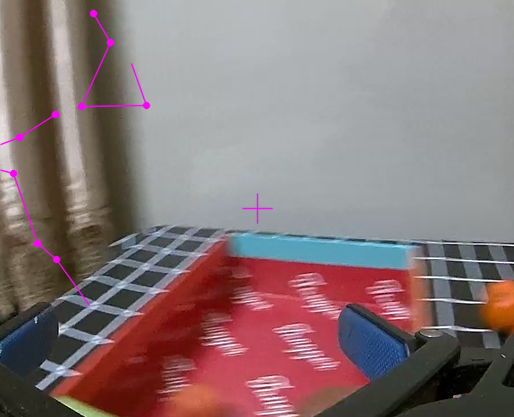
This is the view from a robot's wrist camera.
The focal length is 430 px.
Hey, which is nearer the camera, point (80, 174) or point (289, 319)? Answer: Point (289, 319) is nearer the lens.
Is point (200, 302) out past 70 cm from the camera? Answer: nope
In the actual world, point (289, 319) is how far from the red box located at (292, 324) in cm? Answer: Approximately 0.8 cm.
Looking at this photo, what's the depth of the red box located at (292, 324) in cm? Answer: Estimated at 33.7 cm.
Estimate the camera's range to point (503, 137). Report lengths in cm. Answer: Roughly 46.6 cm from the viewpoint.
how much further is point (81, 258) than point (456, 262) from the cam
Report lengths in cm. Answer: 17.0 cm, approximately.
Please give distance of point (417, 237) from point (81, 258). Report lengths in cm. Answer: The distance is about 47.8 cm.
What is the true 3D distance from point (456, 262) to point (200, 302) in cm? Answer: Close to 28.2 cm.
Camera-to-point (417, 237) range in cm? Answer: Approximately 53.0 cm.
